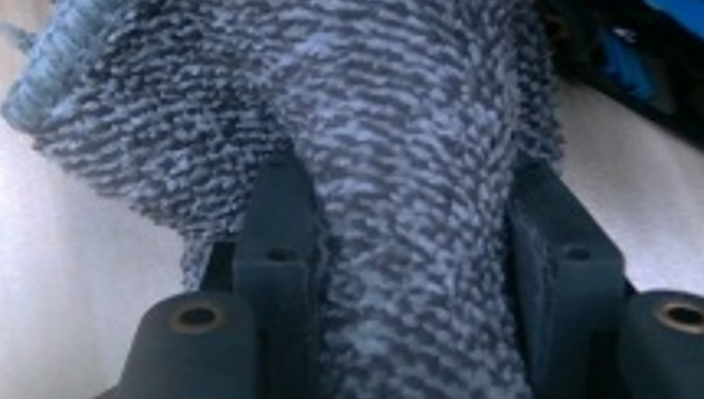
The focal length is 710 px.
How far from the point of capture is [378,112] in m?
0.073

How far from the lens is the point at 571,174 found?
0.398 ft

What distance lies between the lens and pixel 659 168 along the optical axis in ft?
0.395

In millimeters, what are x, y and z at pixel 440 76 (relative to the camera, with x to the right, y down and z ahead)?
(9, -13, 74)

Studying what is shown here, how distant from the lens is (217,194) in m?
0.085

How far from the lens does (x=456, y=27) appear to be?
76 millimetres

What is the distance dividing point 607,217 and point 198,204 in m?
0.070

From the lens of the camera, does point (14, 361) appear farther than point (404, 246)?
Yes

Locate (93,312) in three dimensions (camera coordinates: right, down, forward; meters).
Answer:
(-0.044, 0.019, 0.122)

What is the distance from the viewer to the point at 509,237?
0.252 ft

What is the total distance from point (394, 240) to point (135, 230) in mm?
69

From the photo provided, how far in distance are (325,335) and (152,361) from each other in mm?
18

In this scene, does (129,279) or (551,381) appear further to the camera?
(129,279)

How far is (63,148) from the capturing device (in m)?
0.081

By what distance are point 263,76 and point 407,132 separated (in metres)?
0.017

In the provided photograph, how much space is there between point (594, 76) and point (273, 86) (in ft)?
0.217

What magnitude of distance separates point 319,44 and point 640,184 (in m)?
0.070

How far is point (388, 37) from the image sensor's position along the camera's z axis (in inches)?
2.90

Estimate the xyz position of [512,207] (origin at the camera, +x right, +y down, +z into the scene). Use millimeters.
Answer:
(17, 1, 78)

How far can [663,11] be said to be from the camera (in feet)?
0.337

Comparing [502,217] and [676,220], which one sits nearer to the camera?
[502,217]
